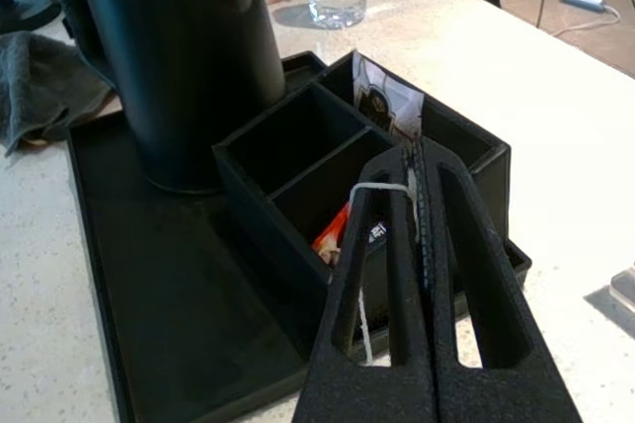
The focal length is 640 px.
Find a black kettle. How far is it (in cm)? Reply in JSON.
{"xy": [166, 17], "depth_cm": 42.2}
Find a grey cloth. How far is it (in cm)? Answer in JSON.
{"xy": [26, 91], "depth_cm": 62.0}
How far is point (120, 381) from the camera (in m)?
0.353
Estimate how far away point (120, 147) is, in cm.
57.7
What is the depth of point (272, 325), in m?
0.382
